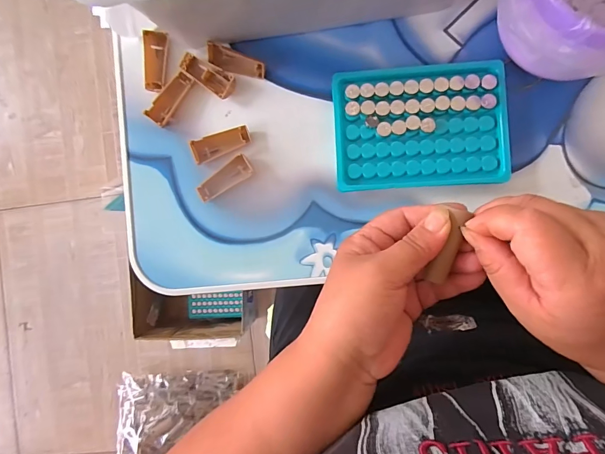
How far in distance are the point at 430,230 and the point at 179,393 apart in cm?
76.1

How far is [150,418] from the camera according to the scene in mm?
774

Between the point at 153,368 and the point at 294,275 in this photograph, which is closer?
the point at 294,275

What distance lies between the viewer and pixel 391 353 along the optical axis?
22.8 centimetres

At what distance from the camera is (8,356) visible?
927 mm

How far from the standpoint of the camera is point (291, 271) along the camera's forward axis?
30.8cm

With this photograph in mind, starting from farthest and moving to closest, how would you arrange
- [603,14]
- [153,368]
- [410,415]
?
[153,368]
[603,14]
[410,415]

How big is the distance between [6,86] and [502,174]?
1.16 m

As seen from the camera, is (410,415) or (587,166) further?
(587,166)

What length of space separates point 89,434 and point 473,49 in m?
1.08

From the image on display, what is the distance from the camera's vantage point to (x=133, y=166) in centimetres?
32.4

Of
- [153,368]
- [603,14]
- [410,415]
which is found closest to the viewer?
[410,415]

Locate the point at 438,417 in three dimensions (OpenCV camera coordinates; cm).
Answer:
(7.6, 10.6, 20.6)

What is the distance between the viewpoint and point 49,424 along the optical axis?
2.987ft

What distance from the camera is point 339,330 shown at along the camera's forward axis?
0.21 meters

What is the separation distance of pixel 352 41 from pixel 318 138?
8.7cm

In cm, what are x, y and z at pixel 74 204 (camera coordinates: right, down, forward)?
(-55.4, -5.7, 91.0)

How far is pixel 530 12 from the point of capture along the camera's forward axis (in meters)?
0.22

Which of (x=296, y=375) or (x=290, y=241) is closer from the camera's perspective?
(x=296, y=375)

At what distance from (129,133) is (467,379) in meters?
0.33

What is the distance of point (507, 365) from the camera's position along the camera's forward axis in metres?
0.26

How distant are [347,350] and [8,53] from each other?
1.17 m

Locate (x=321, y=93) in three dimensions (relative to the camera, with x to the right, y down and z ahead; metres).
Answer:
(0.017, -0.114, 0.310)
